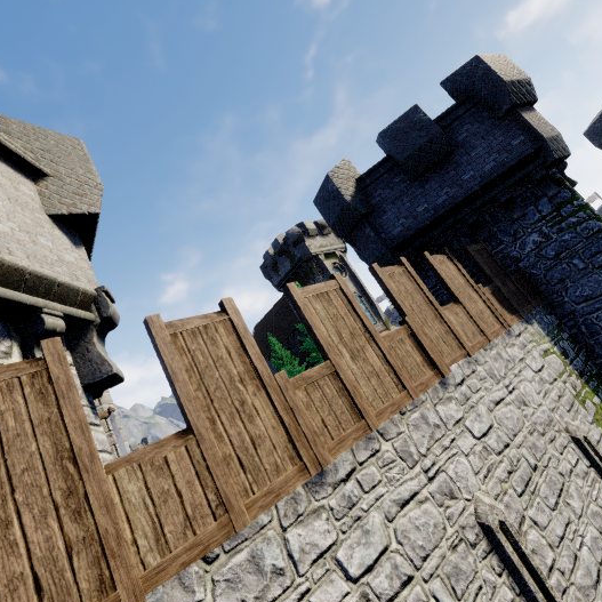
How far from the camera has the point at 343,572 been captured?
3.57m

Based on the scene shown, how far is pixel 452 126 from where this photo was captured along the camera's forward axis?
10.8 m

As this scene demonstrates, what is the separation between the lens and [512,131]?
33.6ft

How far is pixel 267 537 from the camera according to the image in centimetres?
338

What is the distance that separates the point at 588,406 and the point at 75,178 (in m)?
10.9

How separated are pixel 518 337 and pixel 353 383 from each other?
16.9 feet

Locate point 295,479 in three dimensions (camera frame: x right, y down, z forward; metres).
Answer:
(-0.07, 1.80, 3.78)

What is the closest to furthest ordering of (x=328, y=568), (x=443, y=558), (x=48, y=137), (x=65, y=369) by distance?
(x=65, y=369)
(x=328, y=568)
(x=443, y=558)
(x=48, y=137)

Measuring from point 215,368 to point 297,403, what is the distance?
1014mm

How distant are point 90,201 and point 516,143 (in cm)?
1071

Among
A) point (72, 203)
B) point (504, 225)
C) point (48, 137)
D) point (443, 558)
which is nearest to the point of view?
point (443, 558)

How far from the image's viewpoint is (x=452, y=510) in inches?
184

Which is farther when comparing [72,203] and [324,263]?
[324,263]

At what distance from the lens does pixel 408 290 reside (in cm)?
683

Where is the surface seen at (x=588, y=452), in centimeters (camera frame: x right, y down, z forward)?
(517, 272, 691)

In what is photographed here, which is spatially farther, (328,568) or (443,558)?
(443,558)

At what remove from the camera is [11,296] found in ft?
13.0

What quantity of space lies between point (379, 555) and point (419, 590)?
0.54 metres

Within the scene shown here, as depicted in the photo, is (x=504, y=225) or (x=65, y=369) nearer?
(x=65, y=369)

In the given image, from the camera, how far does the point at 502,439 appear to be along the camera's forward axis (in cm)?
592

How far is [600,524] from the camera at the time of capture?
19.9 ft

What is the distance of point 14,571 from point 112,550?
592 millimetres

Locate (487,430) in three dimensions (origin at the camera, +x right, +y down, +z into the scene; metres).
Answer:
(2.87, 1.98, 5.86)
